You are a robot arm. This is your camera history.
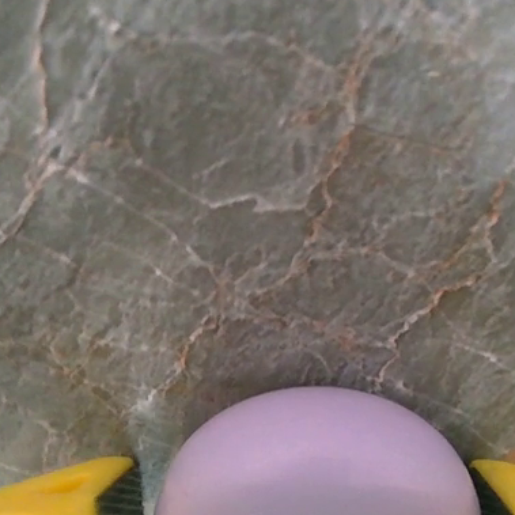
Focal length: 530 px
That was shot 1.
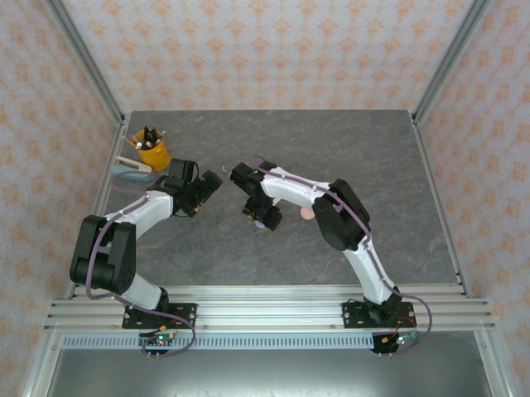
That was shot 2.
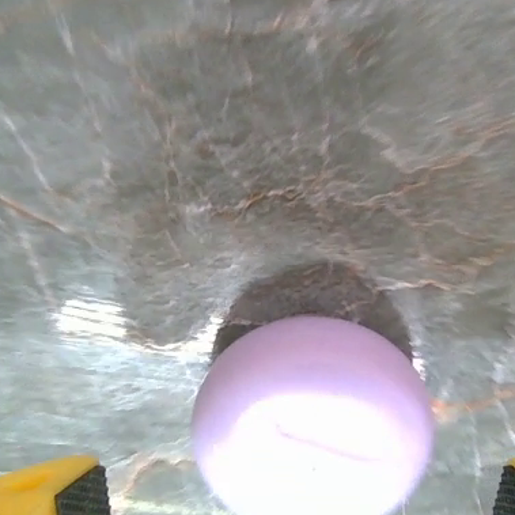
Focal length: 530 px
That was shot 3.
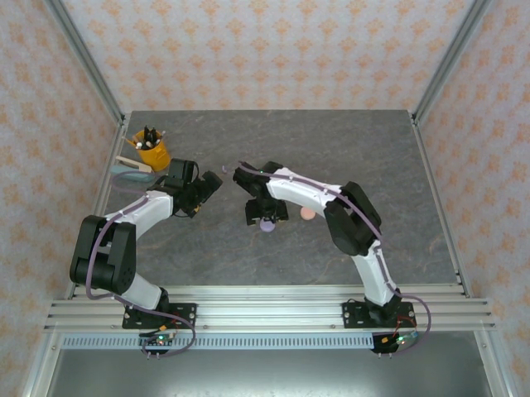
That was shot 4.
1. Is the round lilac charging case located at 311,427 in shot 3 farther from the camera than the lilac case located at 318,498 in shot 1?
Yes
